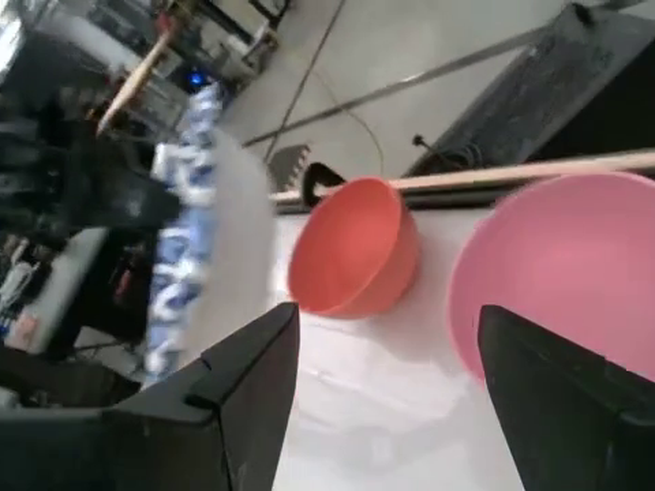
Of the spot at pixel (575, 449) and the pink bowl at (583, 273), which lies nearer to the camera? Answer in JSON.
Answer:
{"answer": "spot at pixel (575, 449)"}
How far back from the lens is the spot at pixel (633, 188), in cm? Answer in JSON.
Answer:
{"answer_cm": 25.1}
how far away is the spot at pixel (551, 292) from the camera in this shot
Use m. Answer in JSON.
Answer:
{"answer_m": 0.312}
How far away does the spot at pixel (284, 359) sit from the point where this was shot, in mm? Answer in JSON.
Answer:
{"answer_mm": 88}
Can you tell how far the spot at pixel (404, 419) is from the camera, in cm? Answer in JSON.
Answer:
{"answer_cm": 37.3}
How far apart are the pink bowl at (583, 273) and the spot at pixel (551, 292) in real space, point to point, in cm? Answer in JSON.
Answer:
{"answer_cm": 2.5}
